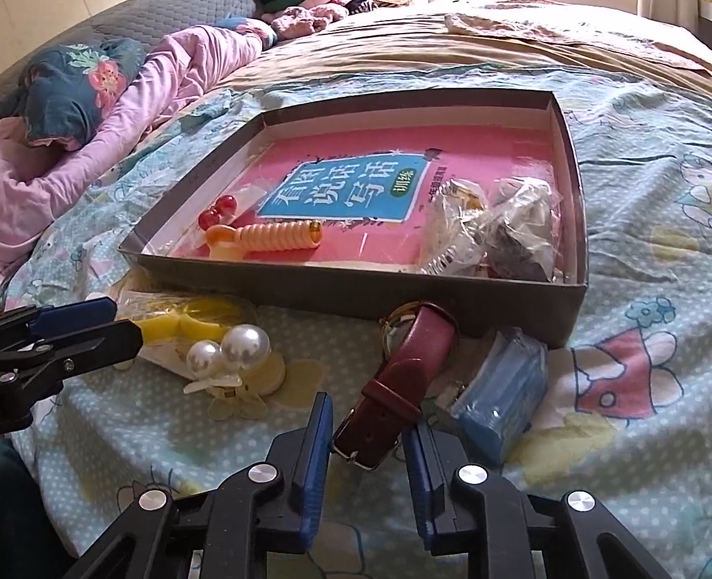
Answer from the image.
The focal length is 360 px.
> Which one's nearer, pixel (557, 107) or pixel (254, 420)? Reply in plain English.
Going with pixel (254, 420).
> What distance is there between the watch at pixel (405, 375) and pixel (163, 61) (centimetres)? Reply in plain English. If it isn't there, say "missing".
It's about 106.0 centimetres.
